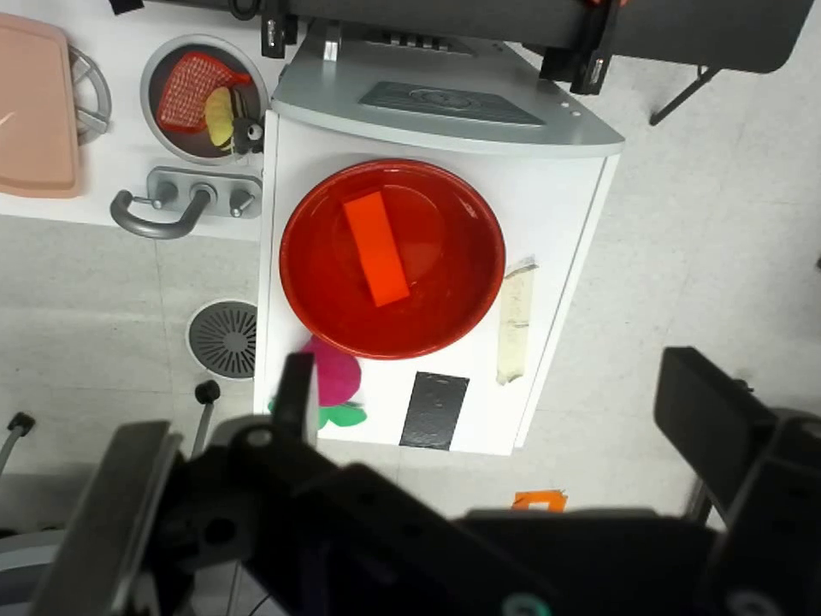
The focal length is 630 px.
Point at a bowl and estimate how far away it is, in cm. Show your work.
Position in the image: (451, 282)
Opposite edges: (280, 259), (505, 259)
Size in pixels = 505 - 280 = 225 px
Physical size ≈ 15.7 cm
Distance from the camera = focal length × physical size / size in pixels = 630 × 15.7 / 225 = 44.0 cm
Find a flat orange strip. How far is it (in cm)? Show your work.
Position in the image: (377, 249)
Opposite edges: (361, 197), (394, 301)
Size in pixels = √((394 - 361)² + (301 - 197)²) = 109 px
Physical size ≈ 8.7 cm
Distance from the camera = focal length × physical size / size in pixels = 630 × 8.7 / 109 = 50.3 cm
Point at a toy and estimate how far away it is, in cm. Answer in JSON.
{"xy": [337, 377], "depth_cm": 50.8}
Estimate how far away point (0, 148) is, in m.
0.807
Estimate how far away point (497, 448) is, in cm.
59.0
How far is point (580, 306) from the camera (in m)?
1.506
